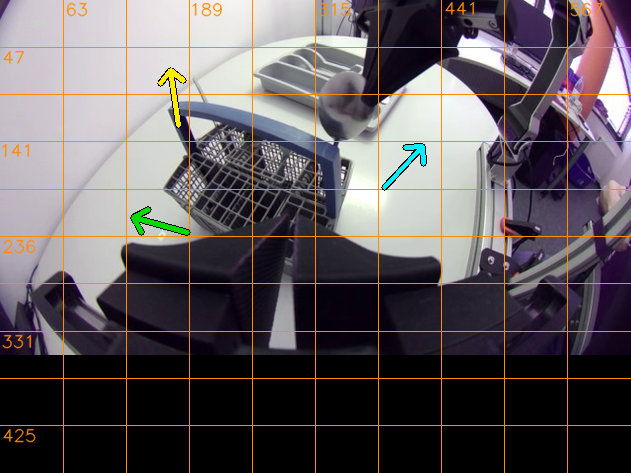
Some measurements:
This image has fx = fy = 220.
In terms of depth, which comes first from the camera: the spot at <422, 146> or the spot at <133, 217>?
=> The spot at <133, 217>
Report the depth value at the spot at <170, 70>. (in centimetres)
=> 59.1 centimeters
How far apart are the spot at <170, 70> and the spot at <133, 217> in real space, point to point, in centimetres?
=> 48.4 centimeters
